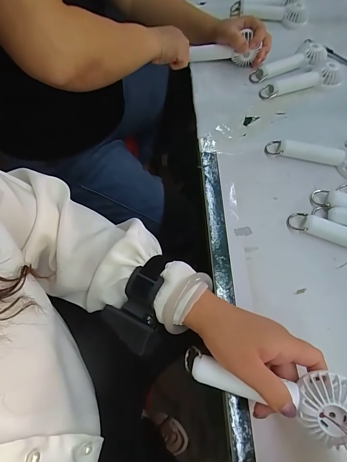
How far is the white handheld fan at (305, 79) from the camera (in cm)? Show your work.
Edges: (259, 91), (341, 75)
Real size ~ 15.1 cm
Size in the image = sqrt((341 - 259)**2 + (91 - 75)**2) = 84 px
Focal length ~ 280 px
Distance from the camera = focal length * real size / size in the image = 280 * 15.1 / 84 = 50.3 cm
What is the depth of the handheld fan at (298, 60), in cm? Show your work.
Edges: (252, 83), (322, 45)
Real size ~ 15.0 cm
Size in the image = sqrt((322 - 252)**2 + (83 - 45)**2) = 80 px
Distance from the camera = focal length * real size / size in the image = 280 * 15.0 / 80 = 52.5 cm
